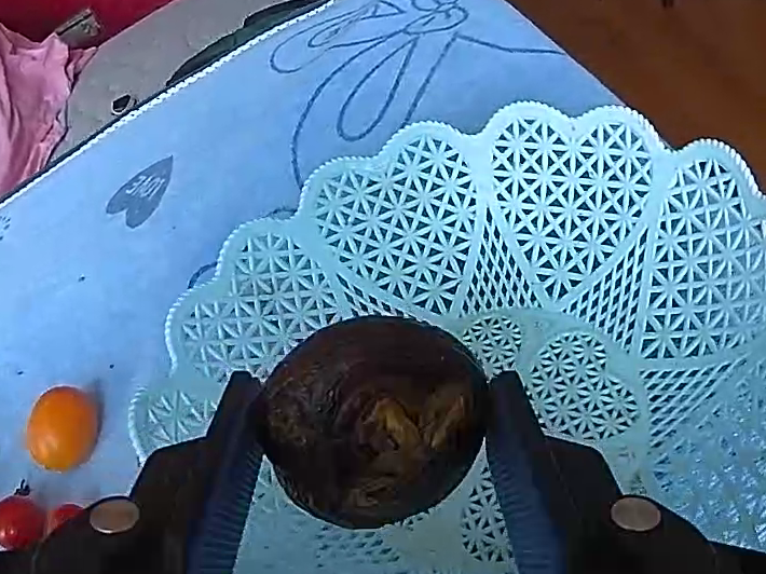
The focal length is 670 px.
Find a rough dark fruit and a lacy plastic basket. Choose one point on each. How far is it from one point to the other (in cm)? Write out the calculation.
Rough dark fruit: at (373, 415), depth ≈ 10.8 cm
Lacy plastic basket: at (594, 260), depth ≈ 23.8 cm
Gap across the image ≈ 8.6 cm
Depth gap = 23.8 − 10.8 = 13.0 cm
Distance = √(gap across the image² + depth gap²) = √(8.6² + 13.0²) = 15.6 cm
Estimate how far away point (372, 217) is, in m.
0.268
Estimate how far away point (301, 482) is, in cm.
10.8
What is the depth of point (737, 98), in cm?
126.4
